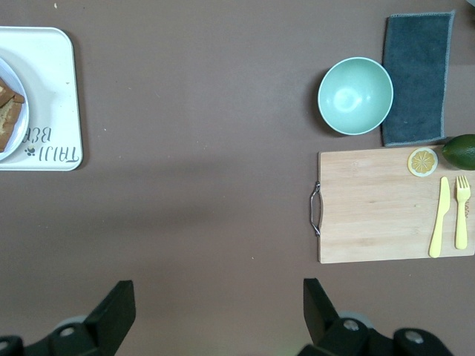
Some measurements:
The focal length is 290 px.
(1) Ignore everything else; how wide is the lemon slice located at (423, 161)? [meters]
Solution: 0.059m
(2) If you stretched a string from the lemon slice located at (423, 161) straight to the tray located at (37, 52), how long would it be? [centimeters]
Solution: 76.9cm
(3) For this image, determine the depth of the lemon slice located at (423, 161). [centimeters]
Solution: 55.9cm
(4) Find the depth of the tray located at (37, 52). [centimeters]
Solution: 53.5cm
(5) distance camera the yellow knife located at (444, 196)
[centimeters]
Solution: 57.3cm
